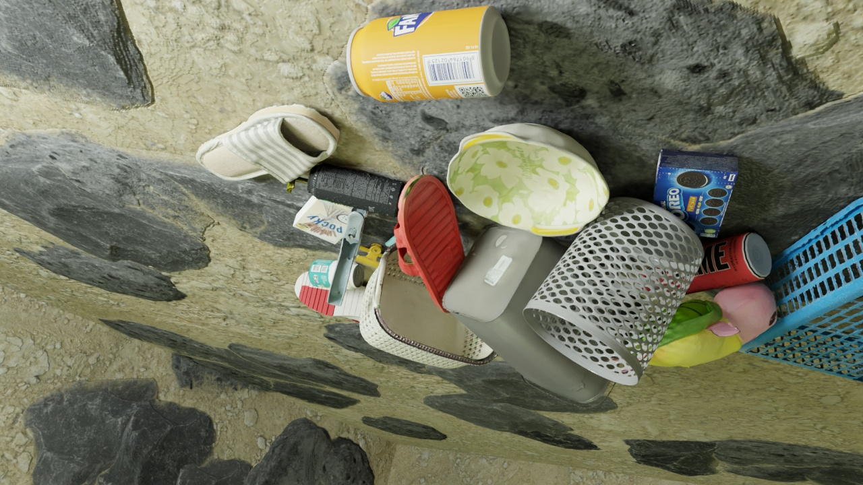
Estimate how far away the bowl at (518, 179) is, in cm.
73.4
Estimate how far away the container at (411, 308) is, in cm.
104.9
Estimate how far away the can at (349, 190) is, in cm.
87.8
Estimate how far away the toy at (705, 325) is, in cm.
82.7
